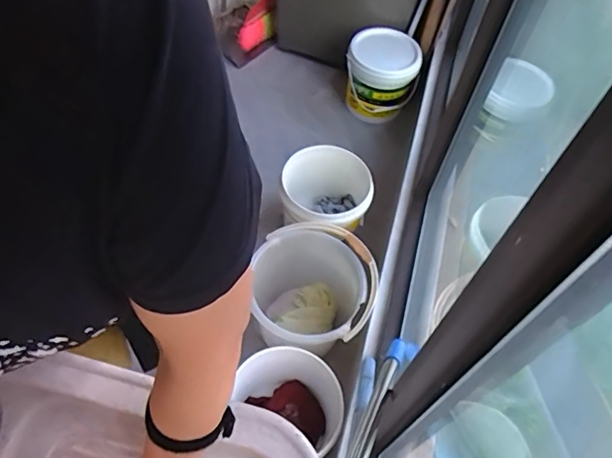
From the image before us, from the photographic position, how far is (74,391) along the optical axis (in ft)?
1.804

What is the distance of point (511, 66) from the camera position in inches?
68.27

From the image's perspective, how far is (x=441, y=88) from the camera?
176.4cm

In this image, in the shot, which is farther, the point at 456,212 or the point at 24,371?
the point at 456,212

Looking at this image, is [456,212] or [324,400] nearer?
[324,400]

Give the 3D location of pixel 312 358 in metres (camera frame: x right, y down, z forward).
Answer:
(0.014, 0.297, 1.145)

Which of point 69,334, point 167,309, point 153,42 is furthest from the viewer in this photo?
point 69,334

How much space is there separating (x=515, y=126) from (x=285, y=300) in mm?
1008

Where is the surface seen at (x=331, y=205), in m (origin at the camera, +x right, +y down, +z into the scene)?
(0.079, -0.075, 1.578)

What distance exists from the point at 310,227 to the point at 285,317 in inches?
10.79

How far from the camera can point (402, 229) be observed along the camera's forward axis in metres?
1.299

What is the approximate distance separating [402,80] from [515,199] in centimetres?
56.9

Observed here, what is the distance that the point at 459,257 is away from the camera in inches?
57.04

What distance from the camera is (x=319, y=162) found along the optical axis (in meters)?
1.562

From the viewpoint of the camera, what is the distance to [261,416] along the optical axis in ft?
1.802

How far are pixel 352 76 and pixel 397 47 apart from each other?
6.98 inches

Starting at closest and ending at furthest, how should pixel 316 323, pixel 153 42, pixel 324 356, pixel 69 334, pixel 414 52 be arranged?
pixel 153 42 → pixel 69 334 → pixel 324 356 → pixel 316 323 → pixel 414 52

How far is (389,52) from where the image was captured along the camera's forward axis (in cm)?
169.8

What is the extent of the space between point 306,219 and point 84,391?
34.42 inches

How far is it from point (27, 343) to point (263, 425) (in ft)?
0.988

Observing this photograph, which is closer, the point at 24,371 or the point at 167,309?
the point at 167,309

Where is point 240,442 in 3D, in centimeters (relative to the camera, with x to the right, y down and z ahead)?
(-7.0, 22.7, 53.3)

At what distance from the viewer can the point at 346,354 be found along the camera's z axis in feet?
3.721
